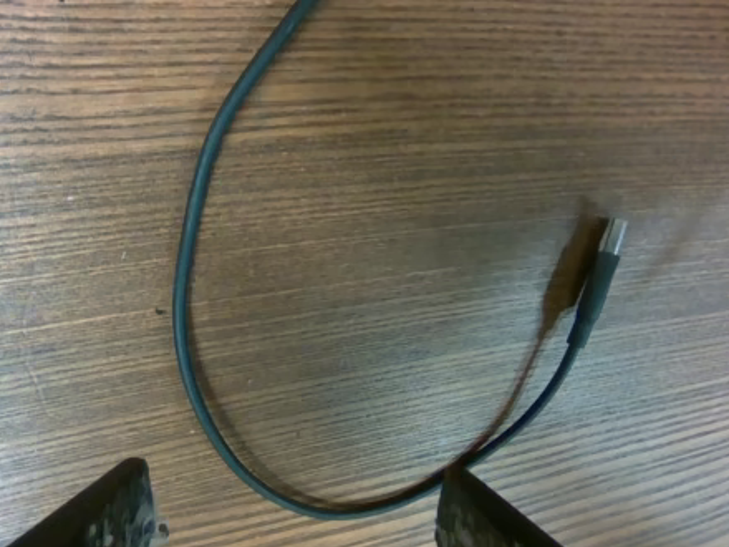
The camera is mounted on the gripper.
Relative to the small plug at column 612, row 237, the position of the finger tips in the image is lower.
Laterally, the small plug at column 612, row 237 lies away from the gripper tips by 0.12 m to the right.
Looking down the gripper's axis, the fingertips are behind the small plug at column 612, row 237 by 0.12 m.
